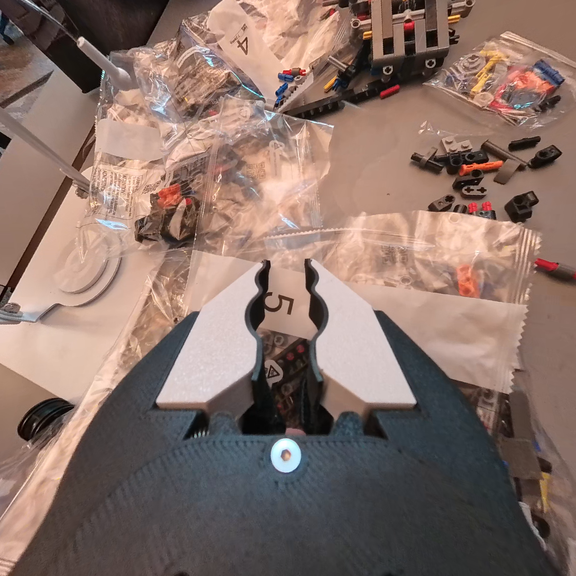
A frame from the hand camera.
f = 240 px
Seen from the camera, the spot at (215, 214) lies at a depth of 20.5 centimetres.
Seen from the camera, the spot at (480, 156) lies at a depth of 16.9 centimetres.
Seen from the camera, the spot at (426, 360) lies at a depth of 7.4 centimetres.
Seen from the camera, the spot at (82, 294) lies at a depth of 22.4 centimetres.
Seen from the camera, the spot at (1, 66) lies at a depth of 224.8 centimetres.
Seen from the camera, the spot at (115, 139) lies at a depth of 23.8 centimetres.
